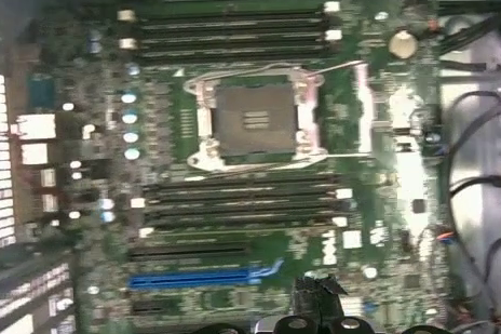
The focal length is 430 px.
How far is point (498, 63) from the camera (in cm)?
34.6
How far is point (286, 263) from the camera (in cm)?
32.4
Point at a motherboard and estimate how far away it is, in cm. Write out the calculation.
Pixel: (251, 144)
Opposite edges: (63, 193), (440, 160)
Apparent size = √((440 − 63)² + (193 − 160)²) = 378 px
Physical size ≈ 28.3 cm
Distance = focal length × physical size ÷ apparent size = 430 × 28.3 ÷ 378 = 32.2 cm
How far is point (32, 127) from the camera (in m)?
0.286
